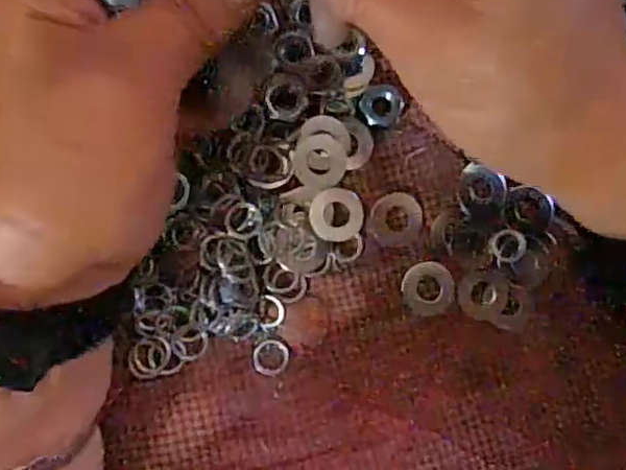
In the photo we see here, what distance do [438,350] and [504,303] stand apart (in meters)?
0.03

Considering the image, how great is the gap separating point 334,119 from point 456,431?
5.38 inches

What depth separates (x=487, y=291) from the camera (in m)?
0.24

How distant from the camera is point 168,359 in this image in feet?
0.78

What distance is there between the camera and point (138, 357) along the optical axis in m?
0.24

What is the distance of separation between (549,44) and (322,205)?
0.11 meters

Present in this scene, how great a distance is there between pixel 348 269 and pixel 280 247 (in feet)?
0.10

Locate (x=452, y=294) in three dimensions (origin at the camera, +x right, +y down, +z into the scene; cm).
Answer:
(5.7, 2.4, 24.4)

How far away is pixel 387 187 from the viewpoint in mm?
242

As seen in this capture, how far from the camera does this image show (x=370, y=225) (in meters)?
0.24

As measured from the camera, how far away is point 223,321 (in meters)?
0.24

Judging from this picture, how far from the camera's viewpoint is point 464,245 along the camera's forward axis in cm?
24.4

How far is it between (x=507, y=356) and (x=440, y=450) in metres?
0.05

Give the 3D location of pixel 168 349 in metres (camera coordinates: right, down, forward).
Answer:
(-0.054, 0.043, 0.237)

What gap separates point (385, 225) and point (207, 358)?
87mm

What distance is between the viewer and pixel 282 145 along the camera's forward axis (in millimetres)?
238

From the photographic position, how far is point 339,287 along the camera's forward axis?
0.796 feet

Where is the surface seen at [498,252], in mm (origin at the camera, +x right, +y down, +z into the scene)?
(76, 7, 243)
